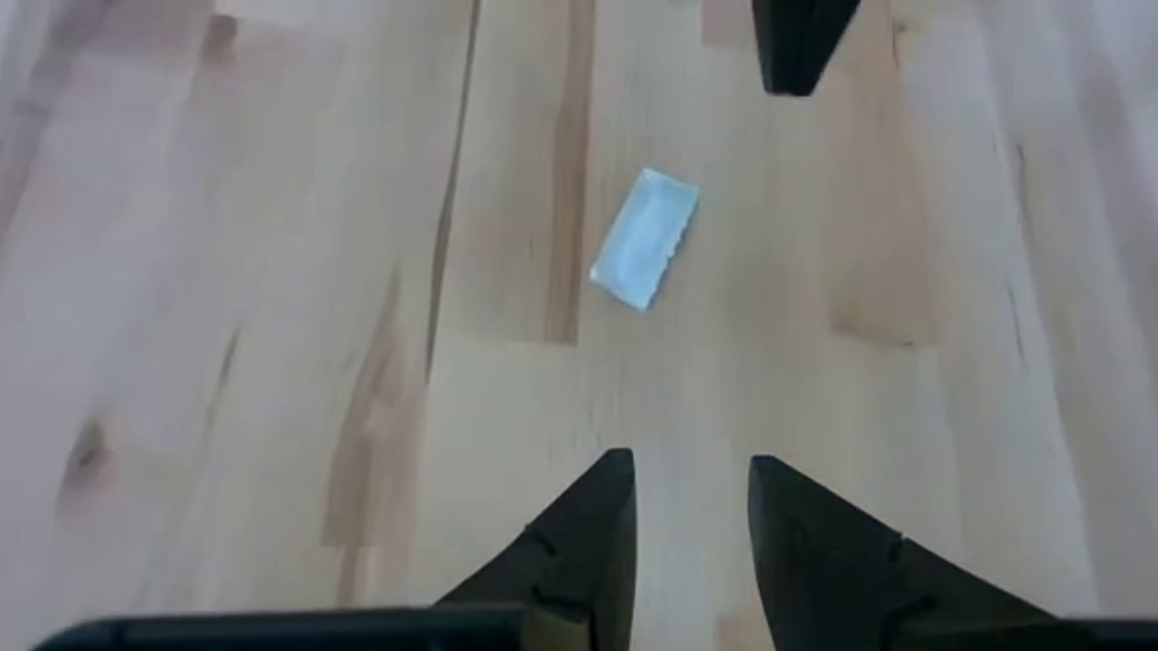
How wide should I open the fingers to get around the small pale narrow packet? Measure in cm. Digits only. 2.2
